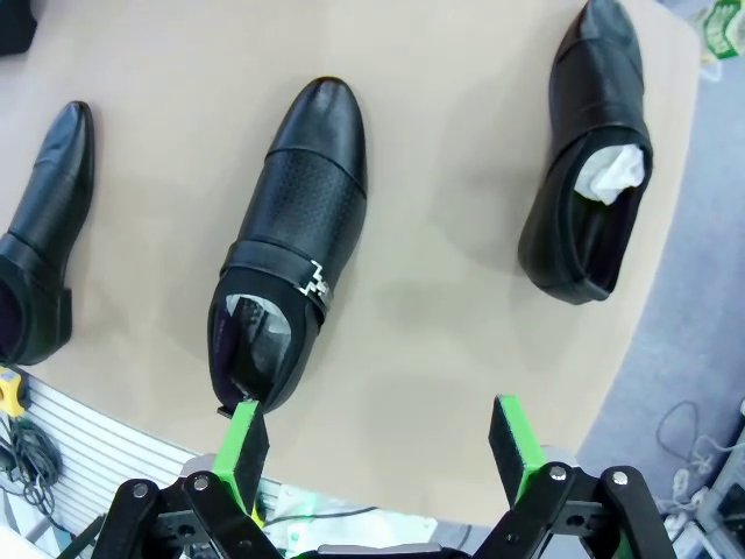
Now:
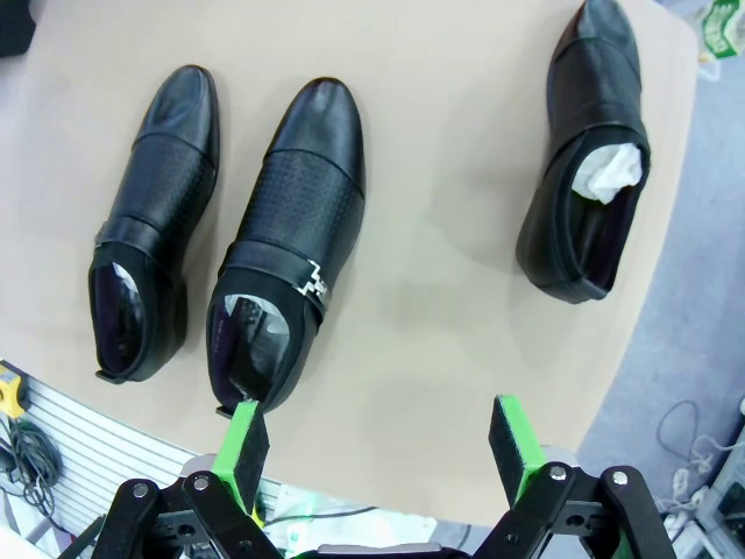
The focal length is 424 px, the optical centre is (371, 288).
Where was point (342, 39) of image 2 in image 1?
[345, 38]
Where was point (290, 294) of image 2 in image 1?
[292, 294]
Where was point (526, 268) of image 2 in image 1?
[528, 269]
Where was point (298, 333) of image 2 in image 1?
[300, 333]
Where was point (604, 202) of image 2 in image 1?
[606, 203]
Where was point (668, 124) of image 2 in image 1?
[670, 125]
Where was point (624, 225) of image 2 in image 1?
[626, 226]
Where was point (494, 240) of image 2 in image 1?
[496, 240]
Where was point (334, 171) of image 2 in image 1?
[336, 171]
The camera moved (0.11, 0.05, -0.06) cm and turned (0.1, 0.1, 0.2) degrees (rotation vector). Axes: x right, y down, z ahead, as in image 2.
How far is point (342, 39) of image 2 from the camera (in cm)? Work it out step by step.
Match in image 1: (345, 38)
Lens distortion: too large to triangulate
Depth ≈ 31.8 cm
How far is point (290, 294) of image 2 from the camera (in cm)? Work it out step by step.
Match in image 1: (292, 294)
Lens distortion: small
Corrected for the turn = (292, 294) rotated by (-0.1, -0.1, -0.2) degrees = (291, 295)
Disparity in x = 291 - 290 = 1 px, too small to triangulate
Depth ≈ 27.9 cm
